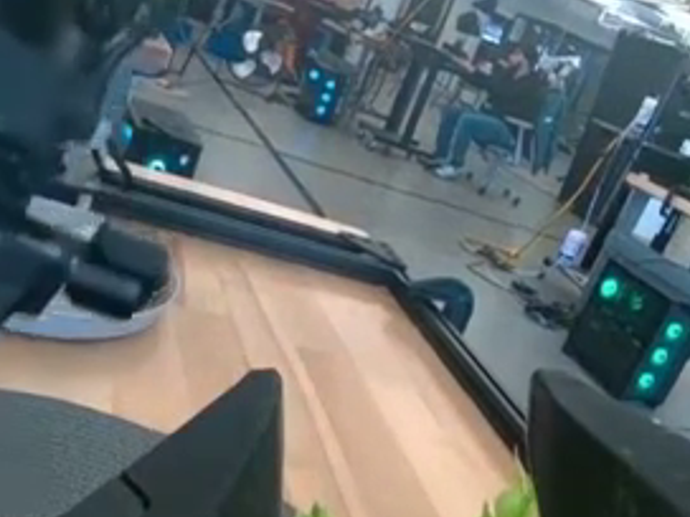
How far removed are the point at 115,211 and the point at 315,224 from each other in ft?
0.762

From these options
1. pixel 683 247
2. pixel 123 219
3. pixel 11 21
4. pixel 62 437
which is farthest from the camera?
pixel 683 247

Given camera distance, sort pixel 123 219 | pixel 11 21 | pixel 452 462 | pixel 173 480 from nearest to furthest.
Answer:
pixel 173 480 → pixel 11 21 → pixel 452 462 → pixel 123 219

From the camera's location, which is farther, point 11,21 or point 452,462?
point 452,462

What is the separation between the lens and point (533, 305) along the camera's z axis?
398.4 cm

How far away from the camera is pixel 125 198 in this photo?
0.735 metres

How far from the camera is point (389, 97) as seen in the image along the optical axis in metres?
4.687

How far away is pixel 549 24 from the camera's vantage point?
4.614m

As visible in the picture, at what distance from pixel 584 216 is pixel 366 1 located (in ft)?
5.448

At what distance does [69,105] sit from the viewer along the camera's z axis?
31.1 cm

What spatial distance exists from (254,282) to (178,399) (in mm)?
238

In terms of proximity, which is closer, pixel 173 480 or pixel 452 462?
pixel 173 480

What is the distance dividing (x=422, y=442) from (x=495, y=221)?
3.896 meters

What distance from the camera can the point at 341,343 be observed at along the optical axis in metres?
0.648

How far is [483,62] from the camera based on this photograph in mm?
4663

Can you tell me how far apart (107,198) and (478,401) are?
1.198 feet

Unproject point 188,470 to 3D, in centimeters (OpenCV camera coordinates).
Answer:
(-1.4, 1.9, 7.3)

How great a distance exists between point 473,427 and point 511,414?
31 mm

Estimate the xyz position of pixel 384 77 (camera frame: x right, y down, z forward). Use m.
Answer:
(0.213, -1.013, 4.663)

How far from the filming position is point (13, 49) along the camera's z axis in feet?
0.983

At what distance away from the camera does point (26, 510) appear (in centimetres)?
32.5

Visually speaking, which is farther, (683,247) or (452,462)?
(683,247)

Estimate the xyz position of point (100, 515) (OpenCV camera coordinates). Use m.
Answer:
(-0.020, 0.021, 0.065)
